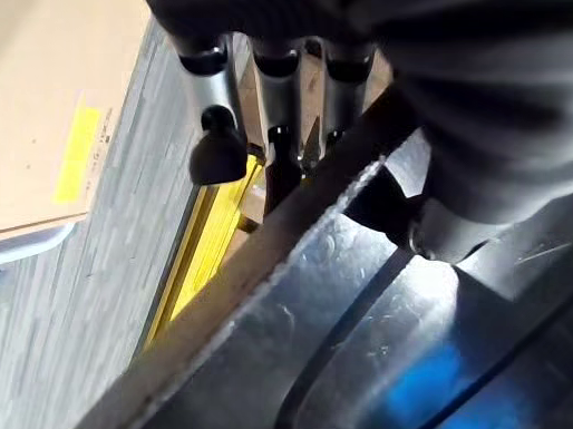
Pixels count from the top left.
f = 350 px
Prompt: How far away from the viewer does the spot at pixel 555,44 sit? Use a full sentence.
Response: The distance between the lens and the spot at pixel 555,44 is 7.1cm.

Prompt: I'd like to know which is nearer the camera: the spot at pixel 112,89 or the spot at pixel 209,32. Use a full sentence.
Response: Of the two, the spot at pixel 112,89 and the spot at pixel 209,32, the one nearest the camera is the spot at pixel 209,32.

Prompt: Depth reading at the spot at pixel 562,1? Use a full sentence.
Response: The depth at the spot at pixel 562,1 is 7.0cm.

